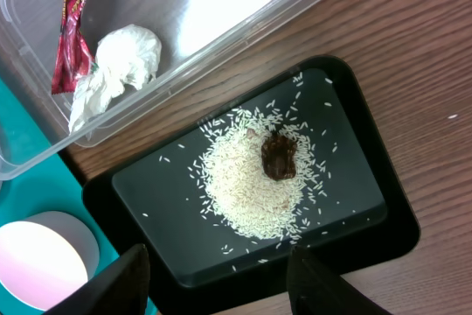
The in-plane displacement between the gripper axis and the red wrapper @ (x=74, y=58) amounts to 12.7cm left and 4.7cm up.
The white bowl @ (x=43, y=252) is positioned to the gripper's left.
The photo places the red wrapper @ (x=74, y=58) at a depth of 24.9cm.
The approach depth from the fingertips to the white bowl @ (x=43, y=252) is about 16.6cm.
